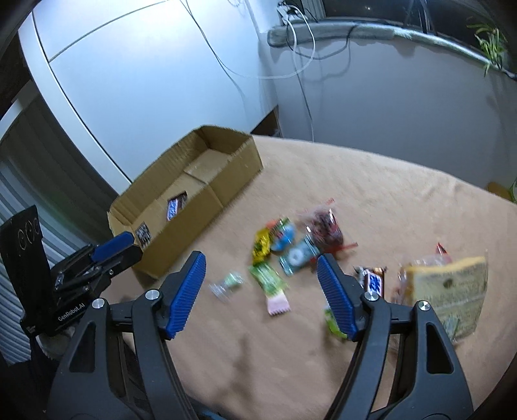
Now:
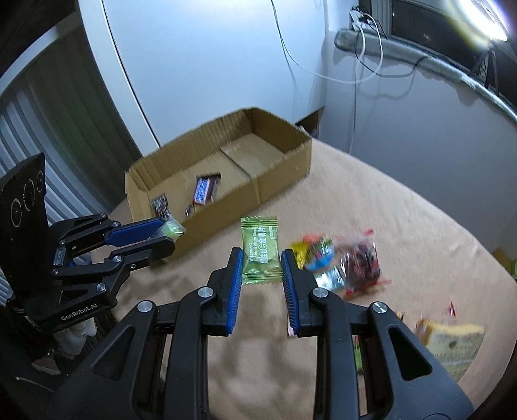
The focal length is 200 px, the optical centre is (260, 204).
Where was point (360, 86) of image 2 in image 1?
[304, 75]
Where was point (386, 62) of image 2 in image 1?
[320, 45]
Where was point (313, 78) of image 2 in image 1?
[258, 81]
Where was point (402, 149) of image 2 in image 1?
[361, 121]
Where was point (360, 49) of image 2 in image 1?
[292, 41]
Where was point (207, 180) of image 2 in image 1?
[176, 200]
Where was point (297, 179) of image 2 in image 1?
[252, 176]
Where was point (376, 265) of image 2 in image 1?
[336, 228]
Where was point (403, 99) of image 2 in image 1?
[346, 73]
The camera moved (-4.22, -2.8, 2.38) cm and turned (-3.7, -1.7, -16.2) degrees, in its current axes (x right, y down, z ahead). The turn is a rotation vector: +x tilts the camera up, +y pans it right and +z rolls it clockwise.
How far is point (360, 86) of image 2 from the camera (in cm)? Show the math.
Match in image 1: (304, 75)
Lens distortion: too large to triangulate
Estimated depth ≈ 53.0 cm
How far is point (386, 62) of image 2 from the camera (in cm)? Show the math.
Match in image 1: (320, 45)
Lens distortion: too large to triangulate
Estimated depth ≈ 39.7 cm
